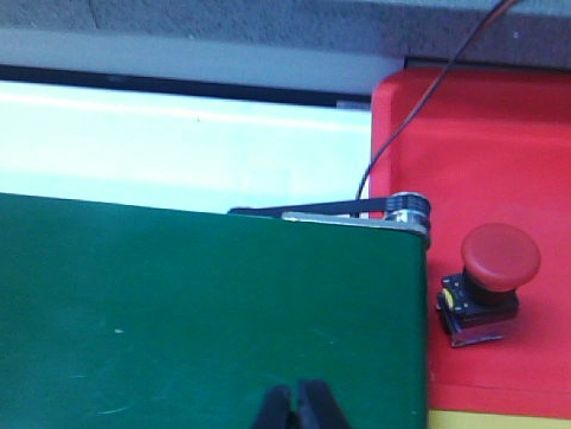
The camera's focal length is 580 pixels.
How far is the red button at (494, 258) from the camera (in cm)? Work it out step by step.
Actual size ≈ 3.7 cm
Edges: (467, 272), (532, 240)
Apparent size = √((532 − 467)² + (272 − 240)²) = 72 px
Depth = focal length × actual size ÷ apparent size = 580 × 3.7 ÷ 72 = 29.8 cm
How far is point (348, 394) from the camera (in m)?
0.259
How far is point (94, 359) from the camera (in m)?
0.269
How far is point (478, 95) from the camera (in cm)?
42.6
